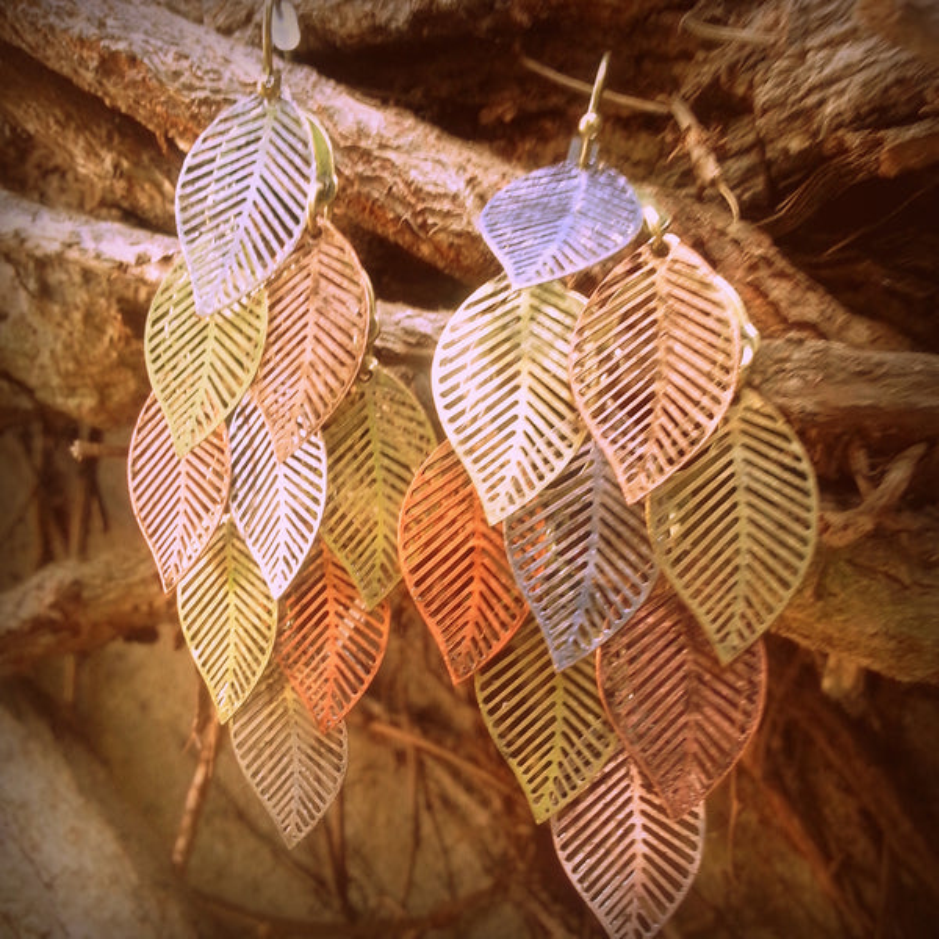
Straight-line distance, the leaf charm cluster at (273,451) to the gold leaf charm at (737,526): 0.04m.
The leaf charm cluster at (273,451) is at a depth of 0.14m.
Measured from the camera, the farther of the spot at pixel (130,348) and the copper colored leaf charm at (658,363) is the spot at pixel (130,348).
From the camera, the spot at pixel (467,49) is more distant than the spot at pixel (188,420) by 0.02m.
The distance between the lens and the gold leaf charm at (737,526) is 0.12m.
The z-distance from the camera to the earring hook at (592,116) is 0.13m.
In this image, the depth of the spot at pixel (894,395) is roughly 0.13m.
